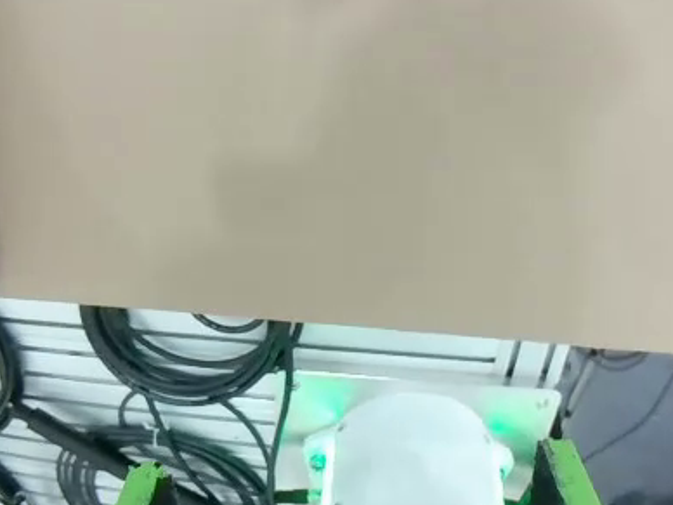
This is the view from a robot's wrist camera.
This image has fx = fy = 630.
What's the distance from my viewpoint to pixel (413, 460)? Roughly is fine. Reply in plain English.

The picture puts pixel (413, 460) at a depth of 0.46 metres.

Checking: how far is pixel (554, 75) from my camera right now? Roughly is fine. Reply in plain English.

The z-distance from the camera to pixel (554, 75) is 0.25 metres.

How far does pixel (92, 465) lie from the point of view of this shot? Roughly is fine. Reply in plain English.

Pixel (92, 465) is at a depth of 0.59 metres.

Tell me if pixel (176, 42) is nearer to the camera than 0.6 metres.

yes

Who is nearer to the camera, pixel (366, 504) or pixel (366, 419)? Reply in plain English.

Of pixel (366, 419) and pixel (366, 504), the one nearer the lens is pixel (366, 504).

How much distance lies between pixel (554, 75) and pixel (413, 460), point to point? Roughly is fine. Reply in plain English.

Going straight from pixel (554, 75) to pixel (413, 460) covers 0.31 metres.

